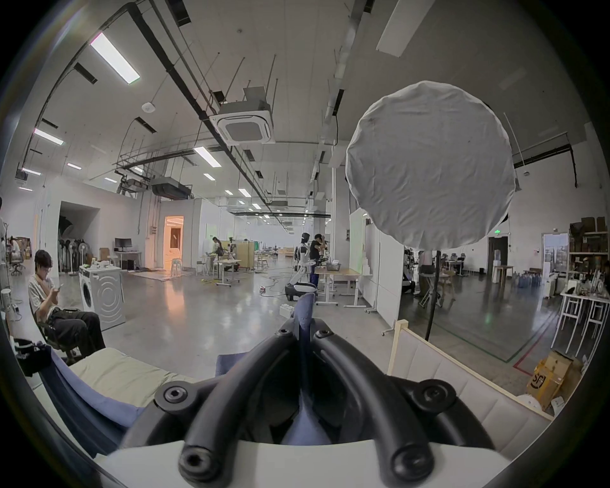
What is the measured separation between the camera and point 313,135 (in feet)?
17.975

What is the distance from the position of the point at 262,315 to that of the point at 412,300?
3.629m

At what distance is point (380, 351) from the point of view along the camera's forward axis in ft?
6.129

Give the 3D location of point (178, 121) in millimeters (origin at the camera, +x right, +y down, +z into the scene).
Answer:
(-4023, -3902, 3946)

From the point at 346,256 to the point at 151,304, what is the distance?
5.416 meters

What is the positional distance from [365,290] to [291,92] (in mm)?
5308

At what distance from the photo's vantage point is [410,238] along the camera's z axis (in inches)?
34.37

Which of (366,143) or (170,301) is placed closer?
(366,143)

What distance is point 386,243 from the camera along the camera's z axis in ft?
9.354

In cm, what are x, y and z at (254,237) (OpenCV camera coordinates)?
(-202.0, -27.3, 701.1)

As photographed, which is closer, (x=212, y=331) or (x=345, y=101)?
(x=212, y=331)

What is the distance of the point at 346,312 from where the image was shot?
3.254 m

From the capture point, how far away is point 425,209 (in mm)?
726

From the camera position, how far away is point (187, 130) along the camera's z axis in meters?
4.413

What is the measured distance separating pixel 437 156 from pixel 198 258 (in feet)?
23.629

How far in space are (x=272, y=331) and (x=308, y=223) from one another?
17.033 ft

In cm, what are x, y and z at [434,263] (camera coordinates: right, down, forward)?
(297.2, 44.9, 345.6)

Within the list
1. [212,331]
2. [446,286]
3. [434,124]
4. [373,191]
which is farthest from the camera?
[446,286]

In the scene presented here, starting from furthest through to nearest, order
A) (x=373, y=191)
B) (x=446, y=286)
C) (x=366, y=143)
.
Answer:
(x=446, y=286)
(x=373, y=191)
(x=366, y=143)

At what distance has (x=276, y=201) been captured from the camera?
24.325 ft

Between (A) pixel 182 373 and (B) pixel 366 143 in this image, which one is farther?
(A) pixel 182 373

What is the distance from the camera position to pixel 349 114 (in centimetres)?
425.6

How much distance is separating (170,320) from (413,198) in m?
3.488
